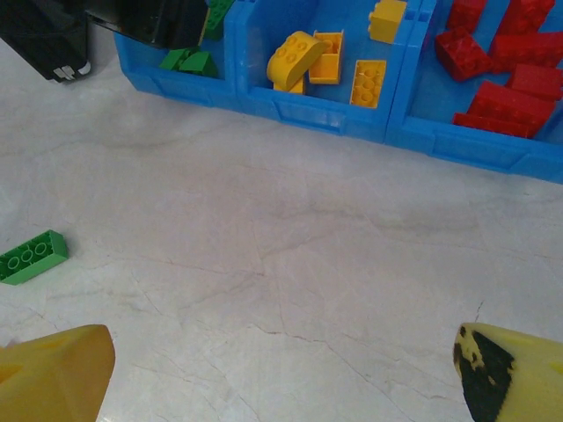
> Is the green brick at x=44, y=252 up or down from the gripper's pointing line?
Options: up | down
down
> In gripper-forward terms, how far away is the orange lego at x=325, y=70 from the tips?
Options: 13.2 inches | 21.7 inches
13.2 inches
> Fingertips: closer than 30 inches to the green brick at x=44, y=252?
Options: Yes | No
Yes
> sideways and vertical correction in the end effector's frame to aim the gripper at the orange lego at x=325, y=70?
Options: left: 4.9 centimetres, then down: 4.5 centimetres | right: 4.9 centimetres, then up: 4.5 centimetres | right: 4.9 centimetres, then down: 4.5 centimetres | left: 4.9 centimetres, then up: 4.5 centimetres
right: 4.9 centimetres, then up: 4.5 centimetres
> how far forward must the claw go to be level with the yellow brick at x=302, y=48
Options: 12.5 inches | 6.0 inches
12.5 inches
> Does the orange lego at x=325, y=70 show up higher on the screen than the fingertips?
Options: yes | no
yes
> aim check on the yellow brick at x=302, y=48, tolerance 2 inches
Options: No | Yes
No
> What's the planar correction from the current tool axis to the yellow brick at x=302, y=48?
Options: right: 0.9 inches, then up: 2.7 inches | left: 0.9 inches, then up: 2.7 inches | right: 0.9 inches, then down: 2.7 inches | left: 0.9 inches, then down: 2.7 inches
right: 0.9 inches, then up: 2.7 inches
